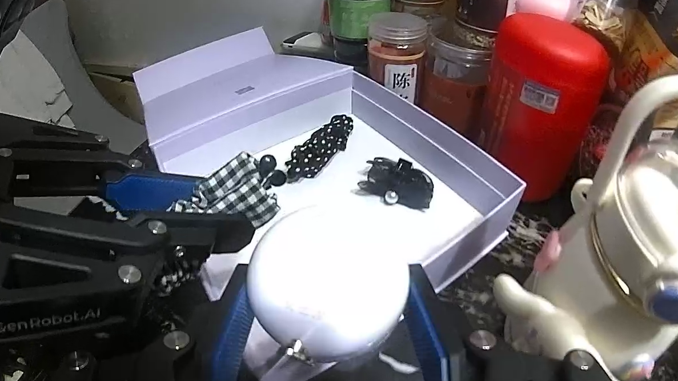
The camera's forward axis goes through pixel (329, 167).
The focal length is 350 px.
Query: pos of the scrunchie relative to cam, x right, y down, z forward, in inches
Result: [-1.5, 0.2, 5.9]
